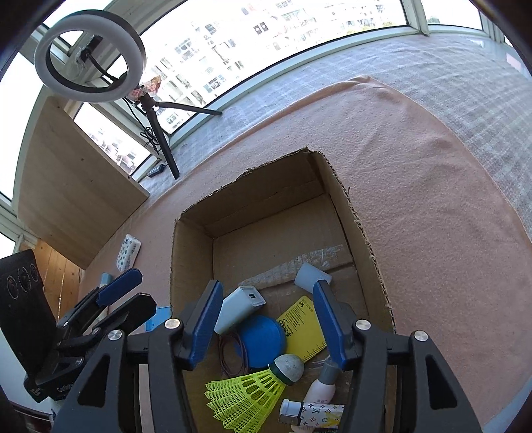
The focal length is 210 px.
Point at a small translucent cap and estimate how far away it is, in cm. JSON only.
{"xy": [311, 276], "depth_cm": 16.7}
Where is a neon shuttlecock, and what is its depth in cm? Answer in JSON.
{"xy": [253, 391], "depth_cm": 12.0}
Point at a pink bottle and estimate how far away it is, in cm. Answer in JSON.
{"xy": [321, 388], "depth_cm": 11.5}
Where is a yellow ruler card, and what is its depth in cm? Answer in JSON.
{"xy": [304, 328], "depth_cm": 16.2}
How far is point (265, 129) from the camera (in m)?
0.314
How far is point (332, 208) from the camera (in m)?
0.195
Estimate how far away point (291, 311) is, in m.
0.176
